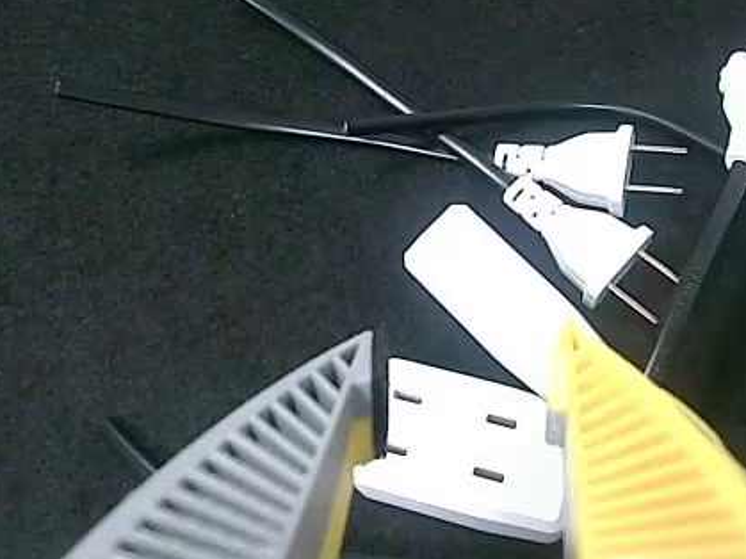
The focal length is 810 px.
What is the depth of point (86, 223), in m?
0.234
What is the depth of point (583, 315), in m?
0.213
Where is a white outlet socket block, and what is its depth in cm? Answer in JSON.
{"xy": [470, 461], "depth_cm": 17.9}
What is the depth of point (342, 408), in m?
0.107
